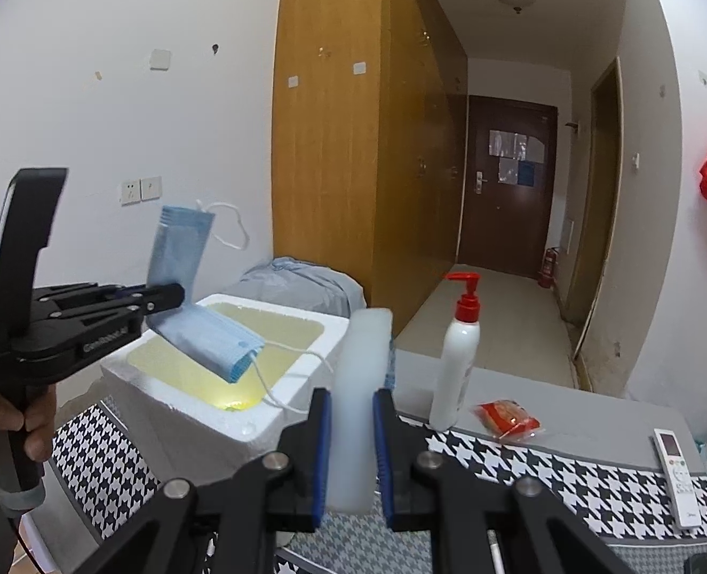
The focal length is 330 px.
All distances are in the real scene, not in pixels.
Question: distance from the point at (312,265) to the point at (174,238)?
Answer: 1.439 meters

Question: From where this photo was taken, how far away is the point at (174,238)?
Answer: 0.202 meters

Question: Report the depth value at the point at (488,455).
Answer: 0.332 meters

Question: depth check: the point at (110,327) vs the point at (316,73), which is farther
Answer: the point at (316,73)

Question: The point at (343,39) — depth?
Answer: 1.200 meters

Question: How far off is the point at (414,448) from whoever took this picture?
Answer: 0.079 meters

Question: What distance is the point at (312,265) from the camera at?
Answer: 1.636 meters

